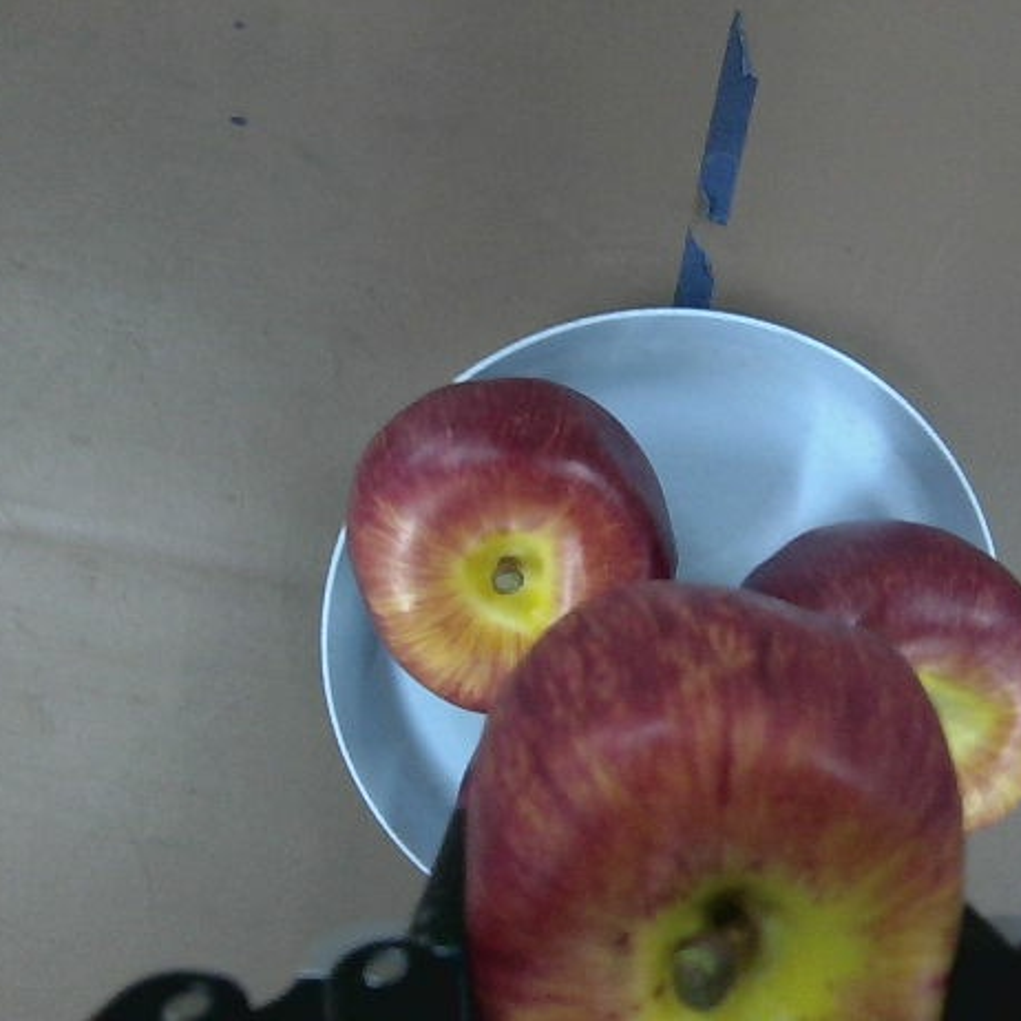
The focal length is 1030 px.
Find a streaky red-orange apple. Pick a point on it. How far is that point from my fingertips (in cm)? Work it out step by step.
Where the fingertips would meet: at (666, 863), depth ≈ 16.0 cm
Streaky red-orange apple: at (714, 816), depth ≈ 10.7 cm
Forward = object depth − fingertip depth = 10.7 − 16.0 = -5.3 cm
Right of the fingertips ≈ 0.1 cm
Down from the fingertips ≈ -2.4 cm
Total distance = √(forward² + right² + down²) = √((-5.3)² + 0.1² + (-2.4)²) = 5.8 cm
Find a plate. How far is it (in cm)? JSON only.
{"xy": [770, 434], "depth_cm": 27.8}
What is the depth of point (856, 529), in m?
0.249
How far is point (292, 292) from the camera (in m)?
0.275
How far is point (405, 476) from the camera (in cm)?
21.8
